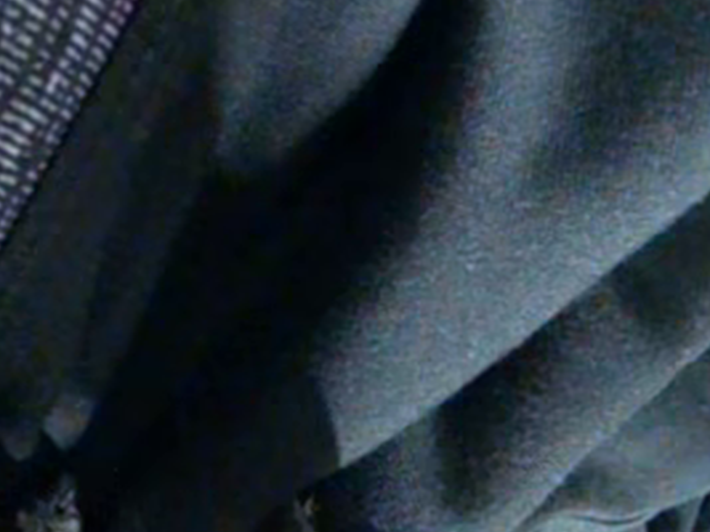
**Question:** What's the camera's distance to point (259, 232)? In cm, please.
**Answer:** 11

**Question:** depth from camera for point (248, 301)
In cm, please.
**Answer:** 11

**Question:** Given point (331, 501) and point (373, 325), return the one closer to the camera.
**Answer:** point (331, 501)

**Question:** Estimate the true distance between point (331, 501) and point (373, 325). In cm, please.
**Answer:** 3

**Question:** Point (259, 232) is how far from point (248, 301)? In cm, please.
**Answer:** 1

